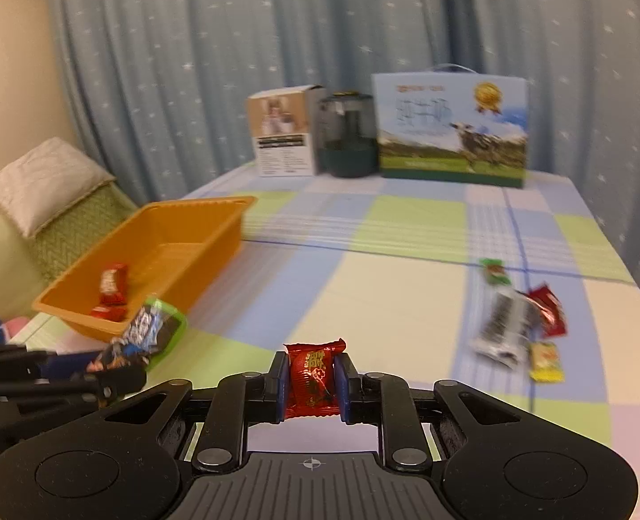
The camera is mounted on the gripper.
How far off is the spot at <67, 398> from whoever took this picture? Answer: Relative to the camera, the spot at <67, 398> sits at a depth of 3.9 in.
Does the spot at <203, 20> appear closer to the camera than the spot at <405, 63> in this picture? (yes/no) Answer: no
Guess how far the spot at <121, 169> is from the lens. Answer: The spot at <121, 169> lies at roughly 48.5 in from the camera.
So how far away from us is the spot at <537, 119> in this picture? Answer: The spot at <537, 119> lies at roughly 22.9 in from the camera.
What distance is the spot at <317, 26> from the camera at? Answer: The range from the camera to the spot at <317, 26> is 26.9 in.
